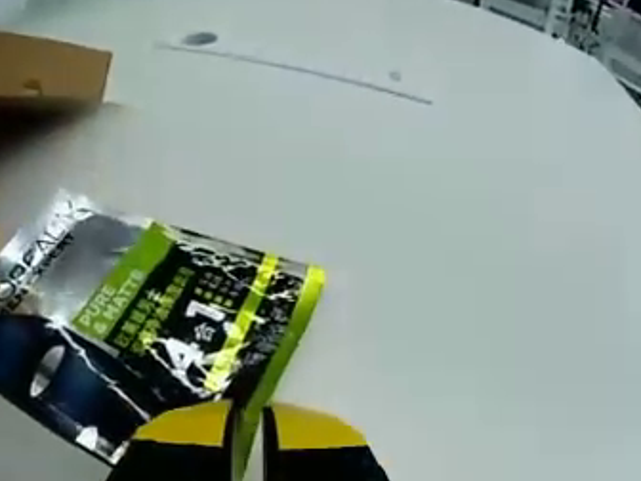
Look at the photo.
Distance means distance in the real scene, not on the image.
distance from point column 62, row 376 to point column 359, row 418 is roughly 12.5 centimetres
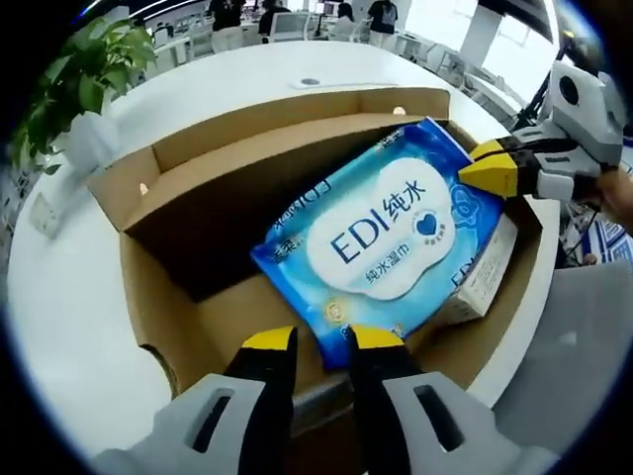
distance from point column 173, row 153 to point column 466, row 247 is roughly 29.2 centimetres
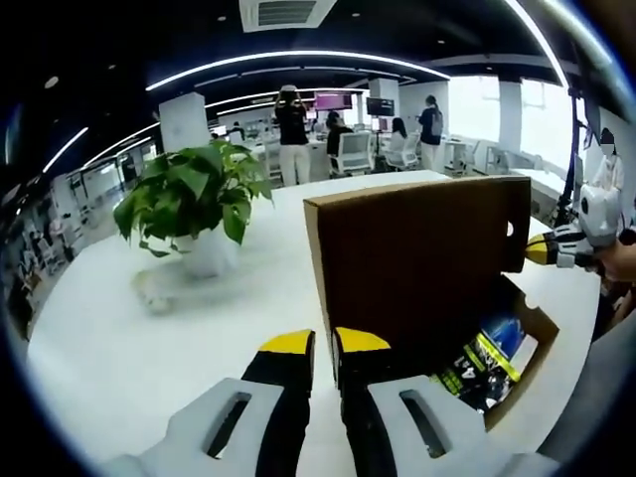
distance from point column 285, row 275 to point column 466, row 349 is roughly 36.3 centimetres
